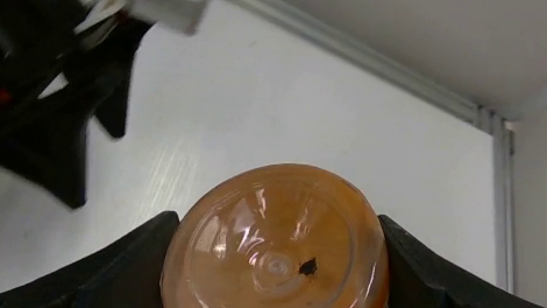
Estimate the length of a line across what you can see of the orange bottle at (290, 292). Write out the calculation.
Actual size ≈ 5.7 cm
Opposite edges: (161, 291), (389, 294)
Size in pixels = √((389 - 161)² + (294 - 291)²) = 228 px
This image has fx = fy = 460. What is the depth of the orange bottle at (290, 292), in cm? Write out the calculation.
Distance = focal length × actual size / size in pixels = 460 × 5.7 / 228 = 11.5 cm
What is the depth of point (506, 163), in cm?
80.8
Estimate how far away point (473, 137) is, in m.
0.789
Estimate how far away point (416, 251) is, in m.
0.109
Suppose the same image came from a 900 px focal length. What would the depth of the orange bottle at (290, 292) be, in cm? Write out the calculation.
Distance = focal length × actual size / size in pixels = 900 × 5.7 / 228 = 22.5 cm
